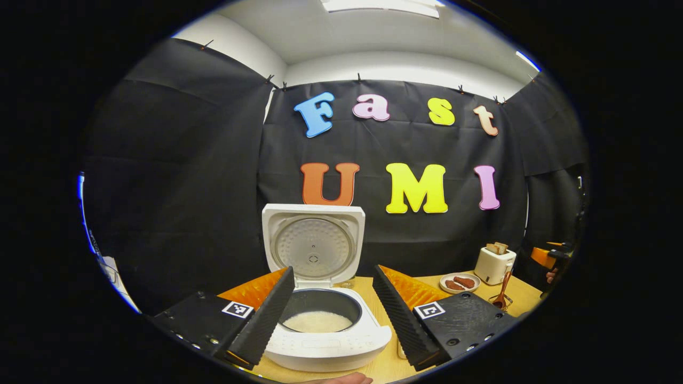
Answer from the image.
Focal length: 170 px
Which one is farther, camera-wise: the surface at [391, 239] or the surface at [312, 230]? the surface at [391, 239]
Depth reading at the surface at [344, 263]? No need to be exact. 38 centimeters
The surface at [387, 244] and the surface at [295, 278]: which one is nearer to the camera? the surface at [295, 278]
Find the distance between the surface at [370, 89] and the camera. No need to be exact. 90 centimeters
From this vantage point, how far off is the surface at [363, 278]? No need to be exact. 71 centimeters
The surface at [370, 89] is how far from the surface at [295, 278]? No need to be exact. 118 centimeters
